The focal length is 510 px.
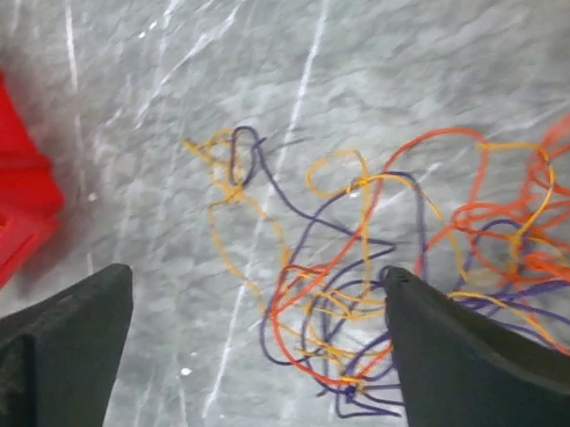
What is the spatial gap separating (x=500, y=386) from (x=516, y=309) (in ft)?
0.614

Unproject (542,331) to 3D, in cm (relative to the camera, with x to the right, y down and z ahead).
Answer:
(12.0, 5.5, 23.6)

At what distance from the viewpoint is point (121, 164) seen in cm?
35.0

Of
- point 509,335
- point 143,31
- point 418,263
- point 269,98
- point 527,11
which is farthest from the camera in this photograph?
point 143,31

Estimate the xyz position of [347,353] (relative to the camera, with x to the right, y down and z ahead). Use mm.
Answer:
(35, 79, 284)

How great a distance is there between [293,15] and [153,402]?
0.276 metres

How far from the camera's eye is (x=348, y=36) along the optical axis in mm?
265

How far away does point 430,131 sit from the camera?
0.251 meters

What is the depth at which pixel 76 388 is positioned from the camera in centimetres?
10.6

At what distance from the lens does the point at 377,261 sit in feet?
0.887

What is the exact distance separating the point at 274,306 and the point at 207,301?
0.166 feet

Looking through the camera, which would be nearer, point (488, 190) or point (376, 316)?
point (488, 190)

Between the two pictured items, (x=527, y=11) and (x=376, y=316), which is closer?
(x=527, y=11)

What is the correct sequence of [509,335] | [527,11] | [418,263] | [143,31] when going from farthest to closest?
[143,31]
[418,263]
[527,11]
[509,335]

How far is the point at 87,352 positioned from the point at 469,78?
0.207 meters

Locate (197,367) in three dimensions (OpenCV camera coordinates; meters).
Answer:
(-0.058, 0.103, 0.336)

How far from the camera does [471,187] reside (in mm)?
245

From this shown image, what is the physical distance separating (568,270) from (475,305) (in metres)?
0.045

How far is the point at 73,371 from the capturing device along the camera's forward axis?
105 mm

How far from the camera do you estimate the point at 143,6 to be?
0.327 m

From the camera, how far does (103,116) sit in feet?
1.160

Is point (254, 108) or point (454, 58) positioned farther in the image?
point (254, 108)

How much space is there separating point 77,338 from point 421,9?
219 millimetres
